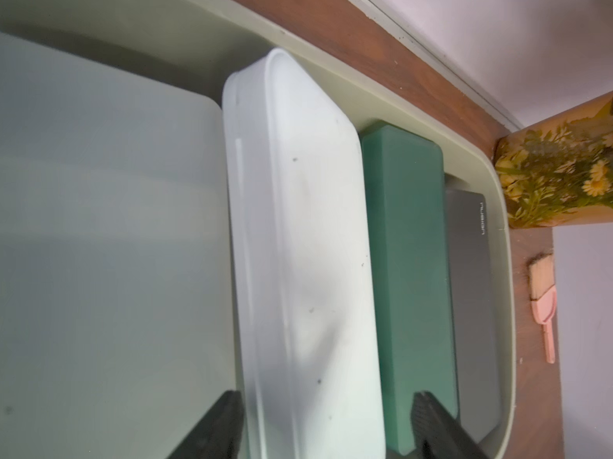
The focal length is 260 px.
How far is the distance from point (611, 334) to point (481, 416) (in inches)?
21.40

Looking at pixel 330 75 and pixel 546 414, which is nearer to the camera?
pixel 330 75

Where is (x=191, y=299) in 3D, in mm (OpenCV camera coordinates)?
(-51, 30, 121)

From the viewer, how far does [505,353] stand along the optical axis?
24.4 cm

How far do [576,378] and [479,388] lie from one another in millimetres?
563

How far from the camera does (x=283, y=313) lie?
98mm

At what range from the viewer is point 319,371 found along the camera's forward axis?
104mm

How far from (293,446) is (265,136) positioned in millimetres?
109

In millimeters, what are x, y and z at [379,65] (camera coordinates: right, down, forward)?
(74, -152, 262)

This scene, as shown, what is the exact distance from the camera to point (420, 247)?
185 millimetres

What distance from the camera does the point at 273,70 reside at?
110 mm

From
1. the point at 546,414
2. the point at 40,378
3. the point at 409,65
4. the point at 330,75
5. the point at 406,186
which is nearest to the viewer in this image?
the point at 40,378

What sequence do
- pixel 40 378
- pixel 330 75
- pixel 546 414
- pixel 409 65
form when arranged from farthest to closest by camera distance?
pixel 546 414, pixel 409 65, pixel 330 75, pixel 40 378

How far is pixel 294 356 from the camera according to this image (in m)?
0.097

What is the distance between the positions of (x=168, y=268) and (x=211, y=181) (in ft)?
0.138

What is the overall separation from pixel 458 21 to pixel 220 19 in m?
0.323

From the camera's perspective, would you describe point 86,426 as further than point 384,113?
No

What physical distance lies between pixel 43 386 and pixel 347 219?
13.2cm

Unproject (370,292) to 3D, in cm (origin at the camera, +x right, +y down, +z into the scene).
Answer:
(3.8, 3.5, 14.8)

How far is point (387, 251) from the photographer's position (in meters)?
0.167

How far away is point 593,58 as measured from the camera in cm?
31.6

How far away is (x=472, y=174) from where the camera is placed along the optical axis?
0.258m

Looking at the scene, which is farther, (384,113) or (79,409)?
(384,113)
